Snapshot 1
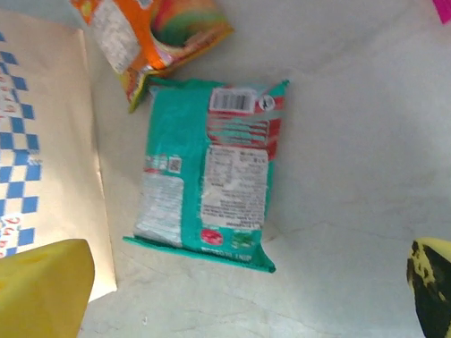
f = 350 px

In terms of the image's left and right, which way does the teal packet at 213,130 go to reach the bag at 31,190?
Left.
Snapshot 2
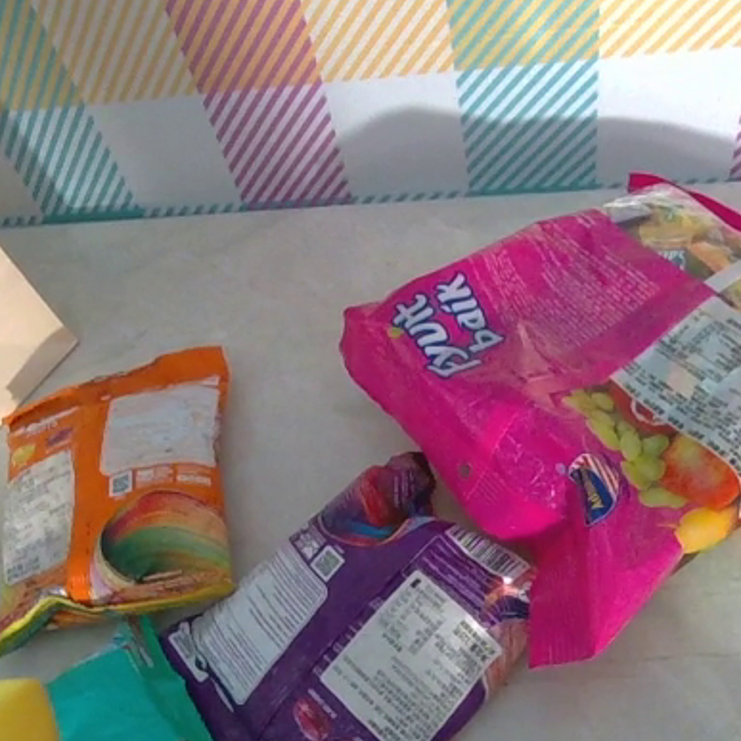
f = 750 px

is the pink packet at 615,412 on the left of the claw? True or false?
False.
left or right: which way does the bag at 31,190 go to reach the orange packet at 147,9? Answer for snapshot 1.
Right.
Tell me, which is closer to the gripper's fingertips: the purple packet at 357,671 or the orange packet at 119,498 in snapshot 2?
The purple packet.
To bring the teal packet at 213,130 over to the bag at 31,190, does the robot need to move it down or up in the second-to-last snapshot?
Down.
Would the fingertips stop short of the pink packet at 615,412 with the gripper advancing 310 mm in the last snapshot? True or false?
False.
